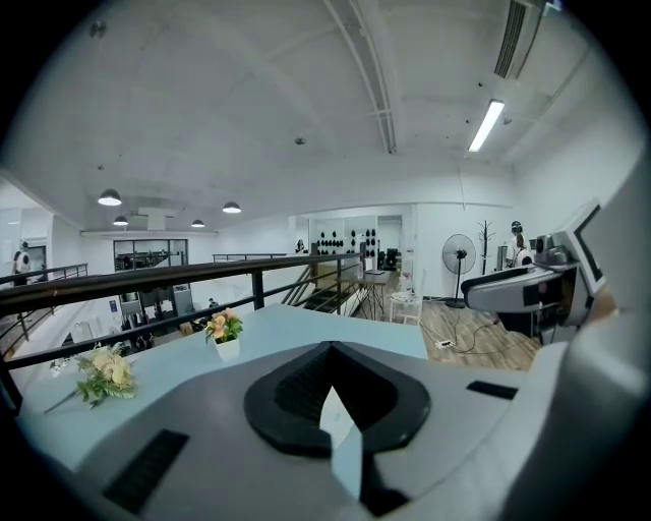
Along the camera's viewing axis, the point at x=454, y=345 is 1.37 meters out.
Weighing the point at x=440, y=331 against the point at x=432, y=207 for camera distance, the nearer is the point at x=440, y=331.
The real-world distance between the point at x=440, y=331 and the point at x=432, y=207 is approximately 2.45 meters.
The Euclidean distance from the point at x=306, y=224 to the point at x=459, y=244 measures 4.64 meters.
